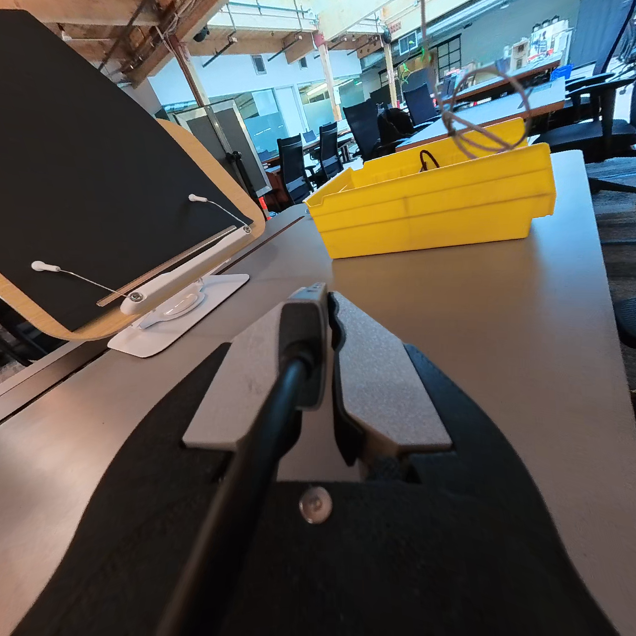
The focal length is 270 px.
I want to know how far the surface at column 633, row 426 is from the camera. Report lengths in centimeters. Around 14.4 centimeters.
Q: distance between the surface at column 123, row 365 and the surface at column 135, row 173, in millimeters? About 266 millimeters apart.
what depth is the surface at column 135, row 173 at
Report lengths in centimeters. Estimated at 36.9 centimeters.
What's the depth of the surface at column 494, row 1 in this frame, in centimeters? 450.5 centimeters.
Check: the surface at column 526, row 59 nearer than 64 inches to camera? No.
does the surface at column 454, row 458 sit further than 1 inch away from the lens Yes.
